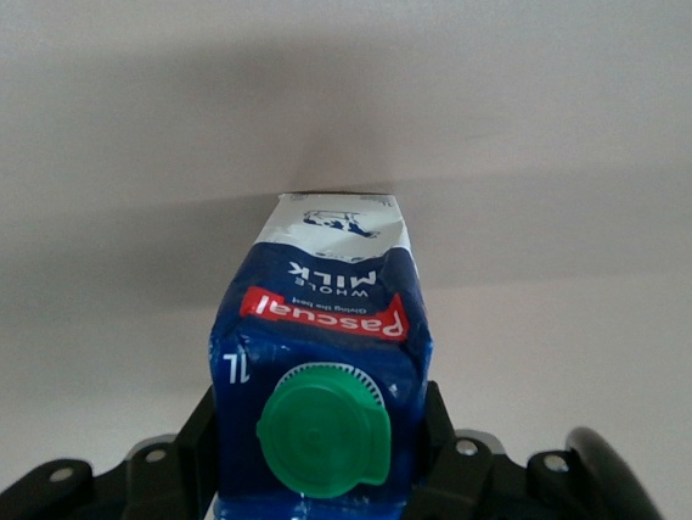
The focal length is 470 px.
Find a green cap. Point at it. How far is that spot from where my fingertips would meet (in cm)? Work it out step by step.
Where the fingertips would meet: at (323, 401), depth ≈ 16.4 cm
Green cap: at (322, 428), depth ≈ 12.8 cm
Ahead = object depth - fingertip depth = 12.8 - 16.4 = -3.6 cm
Right of the fingertips ≈ 0.2 cm
Down from the fingertips ≈ -0.6 cm
Straight-line distance = √(ahead² + right² + down²) = √((-3.6)² + 0.2² + (-0.6)²) = 3.7 cm
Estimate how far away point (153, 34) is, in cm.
26.2
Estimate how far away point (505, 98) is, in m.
0.276
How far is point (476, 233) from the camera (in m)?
0.313
